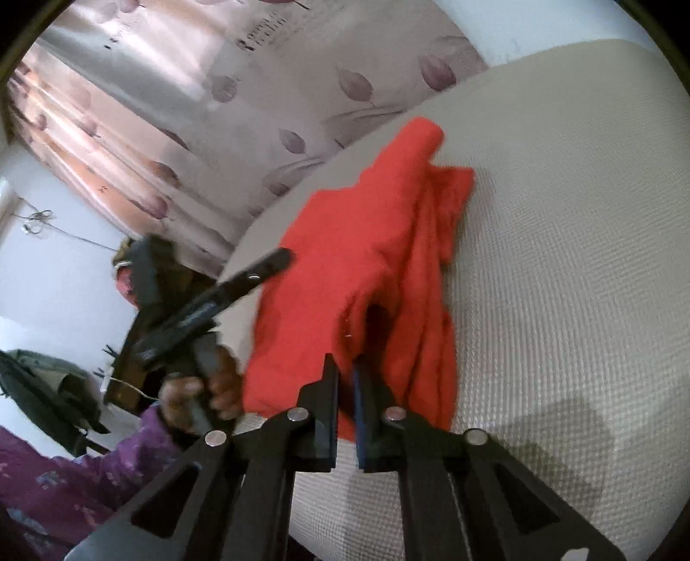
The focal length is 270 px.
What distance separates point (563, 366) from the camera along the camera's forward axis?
0.086 metres

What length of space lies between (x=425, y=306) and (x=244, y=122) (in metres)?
0.633

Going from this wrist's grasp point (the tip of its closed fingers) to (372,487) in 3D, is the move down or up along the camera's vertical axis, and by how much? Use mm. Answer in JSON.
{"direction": "down", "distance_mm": 73}

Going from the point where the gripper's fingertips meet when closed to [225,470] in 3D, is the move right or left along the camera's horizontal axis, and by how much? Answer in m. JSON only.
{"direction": "left", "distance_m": 0.033}

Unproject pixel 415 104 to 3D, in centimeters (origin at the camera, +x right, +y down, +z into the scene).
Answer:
(13.9, -36.0, 40.5)

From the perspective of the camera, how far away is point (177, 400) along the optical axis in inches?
7.67

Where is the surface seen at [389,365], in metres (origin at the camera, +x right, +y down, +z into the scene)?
(0.021, 0.034, 0.119)

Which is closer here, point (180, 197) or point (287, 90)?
point (287, 90)

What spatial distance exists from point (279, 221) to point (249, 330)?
0.985 feet

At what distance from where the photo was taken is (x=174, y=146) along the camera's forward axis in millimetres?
561

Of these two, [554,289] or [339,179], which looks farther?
[339,179]

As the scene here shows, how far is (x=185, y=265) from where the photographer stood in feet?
3.821

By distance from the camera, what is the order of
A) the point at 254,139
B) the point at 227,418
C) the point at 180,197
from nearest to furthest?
the point at 227,418 → the point at 254,139 → the point at 180,197

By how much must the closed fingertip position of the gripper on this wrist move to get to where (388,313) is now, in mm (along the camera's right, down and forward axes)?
(21, -26, 2)

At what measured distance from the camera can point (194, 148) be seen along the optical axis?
571mm

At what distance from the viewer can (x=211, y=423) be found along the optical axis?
0.204 m

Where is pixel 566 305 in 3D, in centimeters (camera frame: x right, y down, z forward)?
(11.1, 0.7, 9.7)

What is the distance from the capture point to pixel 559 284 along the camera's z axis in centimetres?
10.5

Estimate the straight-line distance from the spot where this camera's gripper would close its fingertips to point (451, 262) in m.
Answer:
0.101

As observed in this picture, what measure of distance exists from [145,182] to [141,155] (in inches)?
5.42

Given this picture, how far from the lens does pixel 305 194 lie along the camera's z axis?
1.758 ft

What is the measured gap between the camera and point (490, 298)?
0.445 feet

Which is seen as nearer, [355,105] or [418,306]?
[418,306]

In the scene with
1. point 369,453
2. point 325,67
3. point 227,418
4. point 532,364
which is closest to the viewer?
point 369,453

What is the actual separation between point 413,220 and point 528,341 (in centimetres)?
10.2

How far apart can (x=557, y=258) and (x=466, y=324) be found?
0.068 meters

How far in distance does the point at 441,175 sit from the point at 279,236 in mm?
377
